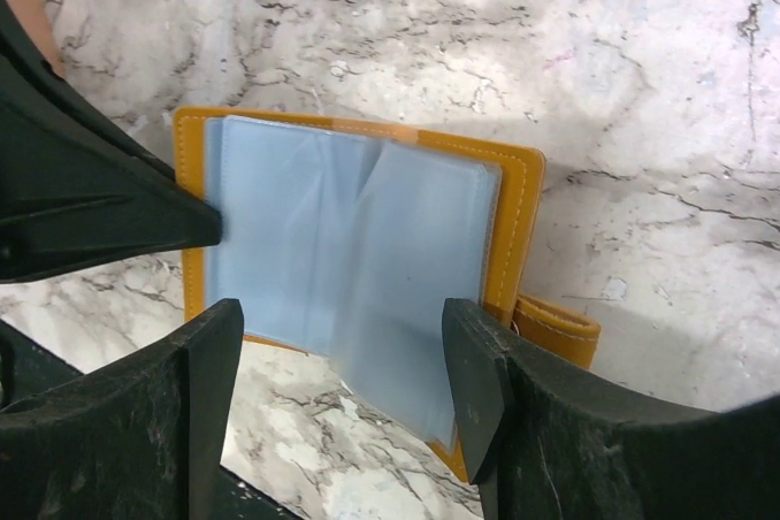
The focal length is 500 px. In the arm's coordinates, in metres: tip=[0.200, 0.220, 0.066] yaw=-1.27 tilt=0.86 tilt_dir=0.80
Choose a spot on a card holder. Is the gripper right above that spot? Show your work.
Card holder: at (357, 212)
Spot straight below the gripper: (376, 293)
Offset right in the image: about -0.013 m
Offset up in the image: about 0.026 m
Image right, in the arm's axes = (cos(yaw), sin(yaw)) = (cos(-1.27), sin(-1.27)) = (0.296, -0.955)
Image up, in the arm's axes = (-sin(yaw), cos(yaw)) = (0.955, 0.296)
Move = offset right * image right + offset up * image up = -0.013 * (0.296, -0.955) + 0.026 * (0.955, 0.296) = (0.021, 0.020) m
Goal = tip + move = (0.200, 0.220) + (0.021, 0.020) = (0.221, 0.240) m
Length of the move = sqrt(0.021^2 + 0.020^2) = 0.029 m
Lined up (within 0.02 m)? 0.029 >= 0.02, so no
